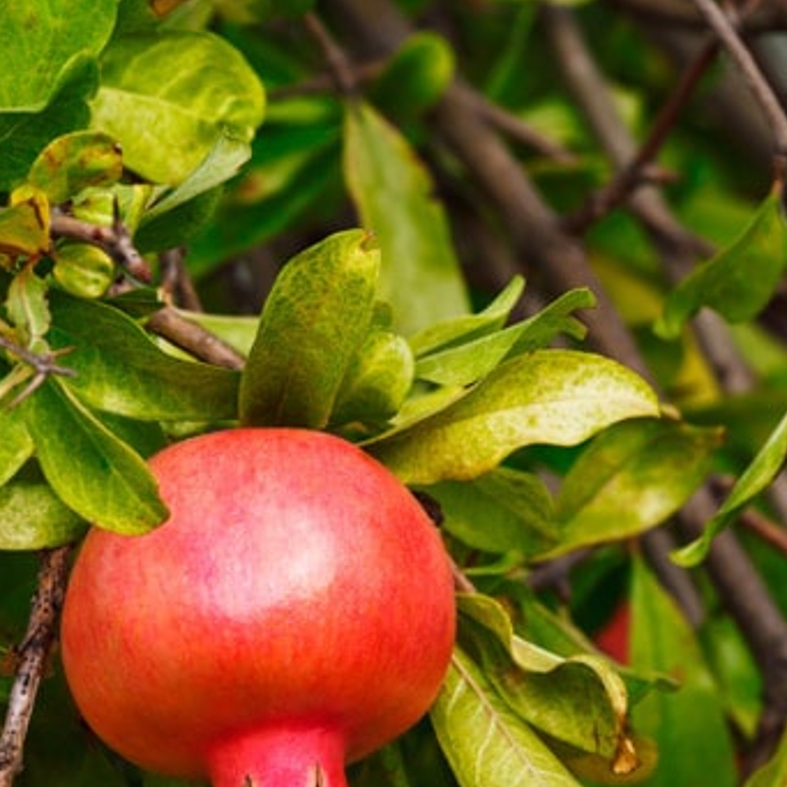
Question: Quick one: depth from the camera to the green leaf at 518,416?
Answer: 608 mm

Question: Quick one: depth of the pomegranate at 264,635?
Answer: 557 mm

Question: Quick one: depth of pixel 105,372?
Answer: 590 mm

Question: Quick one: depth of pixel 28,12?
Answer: 605 mm

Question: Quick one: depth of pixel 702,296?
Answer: 716 mm

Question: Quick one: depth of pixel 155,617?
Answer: 557 mm

